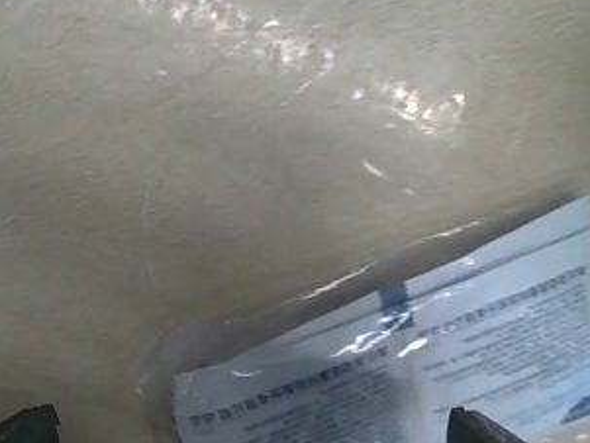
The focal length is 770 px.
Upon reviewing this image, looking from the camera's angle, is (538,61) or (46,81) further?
(538,61)

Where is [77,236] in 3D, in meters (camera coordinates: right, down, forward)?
(-0.041, 0.003, 0.144)

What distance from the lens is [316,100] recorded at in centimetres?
15.2

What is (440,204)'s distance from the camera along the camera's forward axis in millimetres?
163

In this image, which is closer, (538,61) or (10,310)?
(10,310)

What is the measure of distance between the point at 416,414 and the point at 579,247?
0.167 ft

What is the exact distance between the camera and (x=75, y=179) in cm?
14.2

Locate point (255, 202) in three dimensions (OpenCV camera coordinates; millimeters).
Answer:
(-8, -3, 152)

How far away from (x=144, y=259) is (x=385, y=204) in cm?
5.0

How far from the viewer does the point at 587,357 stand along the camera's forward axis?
0.17 meters

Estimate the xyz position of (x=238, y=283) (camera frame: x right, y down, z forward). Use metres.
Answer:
(-0.011, 0.013, 0.154)

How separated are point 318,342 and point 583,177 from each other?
0.235 feet

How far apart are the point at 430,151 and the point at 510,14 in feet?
0.10

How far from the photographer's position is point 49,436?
0.13 metres

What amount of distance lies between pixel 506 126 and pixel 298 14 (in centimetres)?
5.0

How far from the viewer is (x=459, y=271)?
0.16m

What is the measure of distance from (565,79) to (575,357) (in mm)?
61

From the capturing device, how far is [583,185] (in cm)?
17.2

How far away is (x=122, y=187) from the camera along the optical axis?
0.14 m

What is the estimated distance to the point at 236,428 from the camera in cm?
14.8
